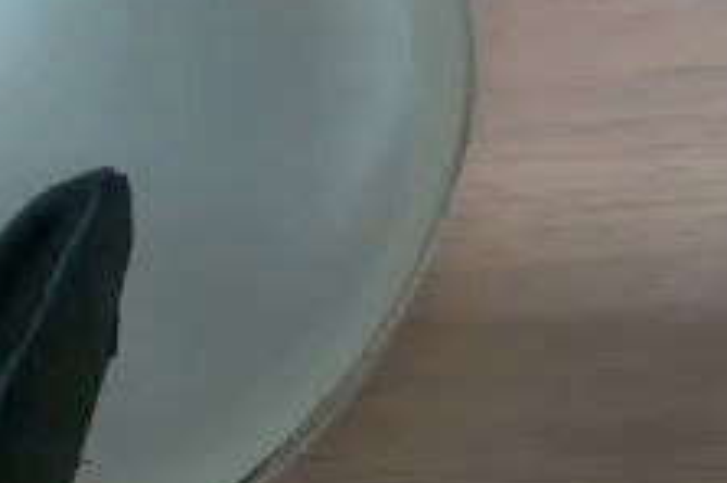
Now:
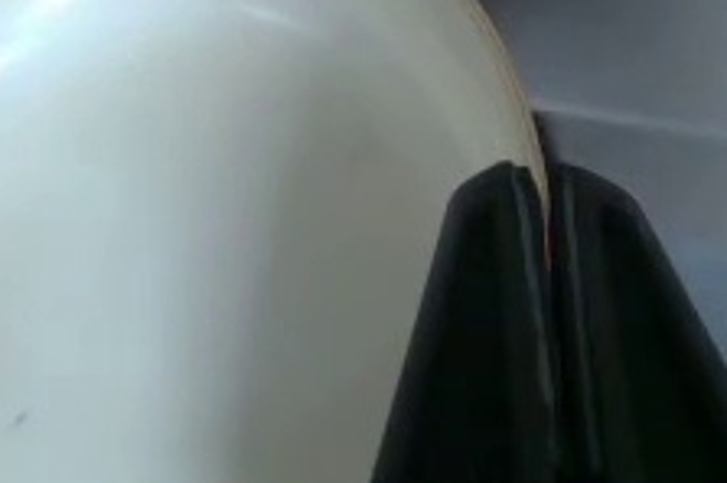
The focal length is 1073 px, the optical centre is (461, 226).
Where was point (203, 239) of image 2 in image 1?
out of view
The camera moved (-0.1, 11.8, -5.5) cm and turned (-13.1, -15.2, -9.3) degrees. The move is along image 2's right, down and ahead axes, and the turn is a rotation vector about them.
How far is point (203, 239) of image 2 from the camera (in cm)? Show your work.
Match in image 1: out of view, so can't triangulate
Depth by eye ≈ 16.9 cm
